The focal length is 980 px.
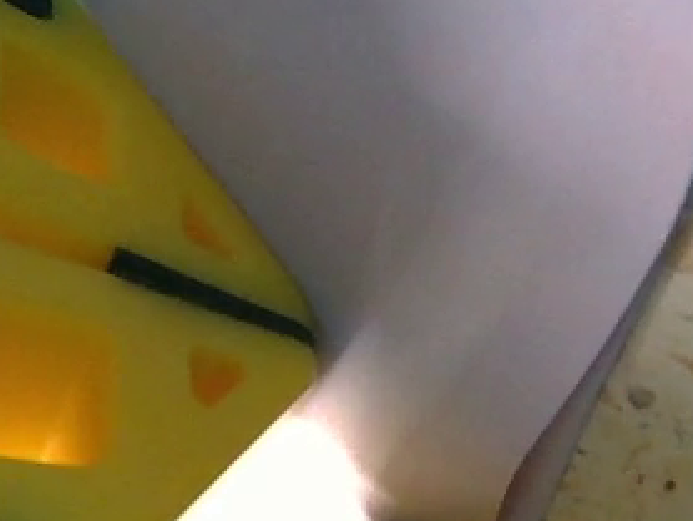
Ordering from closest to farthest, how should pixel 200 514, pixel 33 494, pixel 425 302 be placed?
pixel 33 494
pixel 425 302
pixel 200 514

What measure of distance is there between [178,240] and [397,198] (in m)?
0.018

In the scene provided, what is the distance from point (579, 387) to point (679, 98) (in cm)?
2.4

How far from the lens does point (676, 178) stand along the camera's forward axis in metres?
0.060

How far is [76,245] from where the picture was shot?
0.070m

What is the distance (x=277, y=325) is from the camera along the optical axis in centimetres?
8.1

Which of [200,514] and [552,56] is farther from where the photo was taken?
[200,514]

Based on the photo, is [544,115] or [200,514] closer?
[544,115]

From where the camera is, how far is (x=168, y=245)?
0.077 m

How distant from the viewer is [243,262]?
0.083 m

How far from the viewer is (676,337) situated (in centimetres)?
6.5

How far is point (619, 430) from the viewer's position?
7.1 cm

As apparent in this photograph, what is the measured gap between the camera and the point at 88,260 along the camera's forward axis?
2.79 inches

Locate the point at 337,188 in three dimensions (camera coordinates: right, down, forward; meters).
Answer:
(-0.001, -0.006, 0.079)

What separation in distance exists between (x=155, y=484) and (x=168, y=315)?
13mm

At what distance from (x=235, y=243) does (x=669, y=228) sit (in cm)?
3.7

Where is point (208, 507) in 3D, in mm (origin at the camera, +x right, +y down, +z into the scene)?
(-16, 28, 113)

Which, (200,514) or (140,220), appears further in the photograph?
(200,514)

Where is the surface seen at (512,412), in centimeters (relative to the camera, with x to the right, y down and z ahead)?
(1.3, 1.2, 7.7)

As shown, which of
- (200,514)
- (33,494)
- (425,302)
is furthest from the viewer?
(200,514)

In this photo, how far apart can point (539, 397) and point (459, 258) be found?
0.041ft

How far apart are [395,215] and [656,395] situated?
2.3 centimetres

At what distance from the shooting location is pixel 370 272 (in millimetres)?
80
